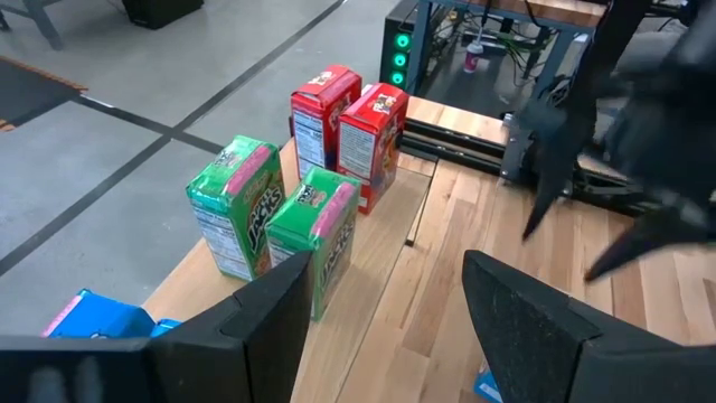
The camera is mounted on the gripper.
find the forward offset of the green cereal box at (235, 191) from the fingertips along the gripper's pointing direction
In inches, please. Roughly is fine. Roughly 6in.
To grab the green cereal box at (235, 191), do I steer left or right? Should be left.
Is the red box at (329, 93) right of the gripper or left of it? Going by the photo, left.
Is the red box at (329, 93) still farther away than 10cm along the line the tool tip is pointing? Yes.
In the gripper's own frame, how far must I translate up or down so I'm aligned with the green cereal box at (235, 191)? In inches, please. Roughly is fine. Move 1in down.
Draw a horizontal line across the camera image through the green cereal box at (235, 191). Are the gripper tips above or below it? The gripper tips appear below the green cereal box at (235, 191) in the camera image.
